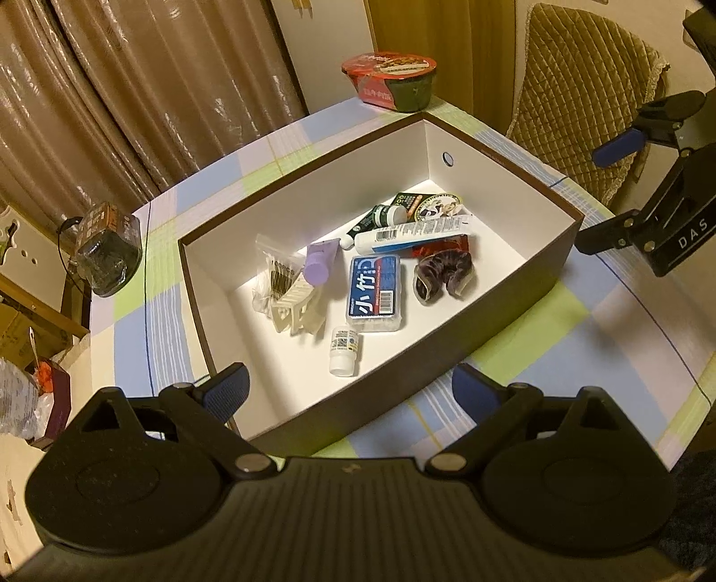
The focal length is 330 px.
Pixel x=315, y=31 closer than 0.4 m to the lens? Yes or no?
No
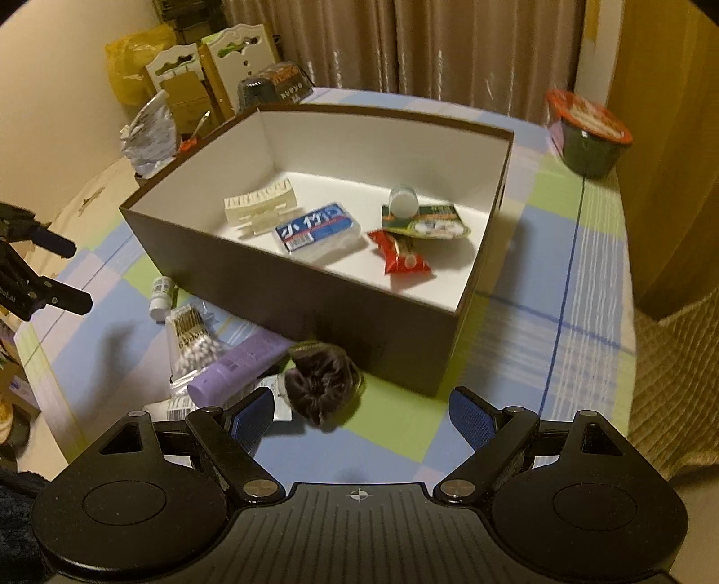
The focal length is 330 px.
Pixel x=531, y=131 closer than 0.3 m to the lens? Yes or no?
No
